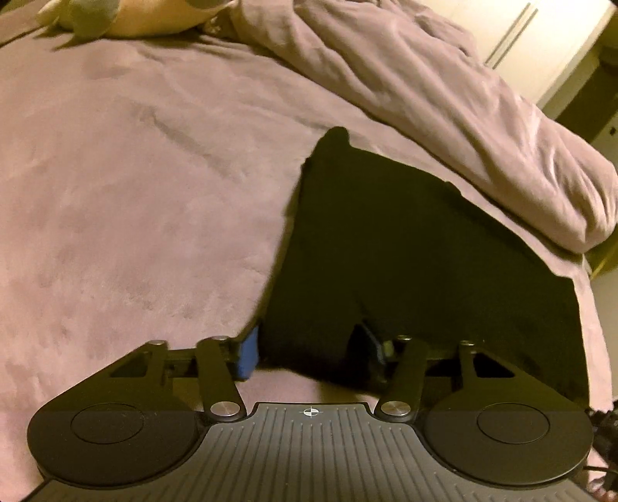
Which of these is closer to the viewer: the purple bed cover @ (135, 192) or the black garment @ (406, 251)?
the purple bed cover
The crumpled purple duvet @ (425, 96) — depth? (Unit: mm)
373 millimetres
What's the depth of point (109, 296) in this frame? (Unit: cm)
13.4 centimetres
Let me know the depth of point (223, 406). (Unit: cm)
6.2 centimetres
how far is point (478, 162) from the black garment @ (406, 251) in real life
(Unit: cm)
29.0 centimetres
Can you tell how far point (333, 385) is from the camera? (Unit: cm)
14.5 centimetres
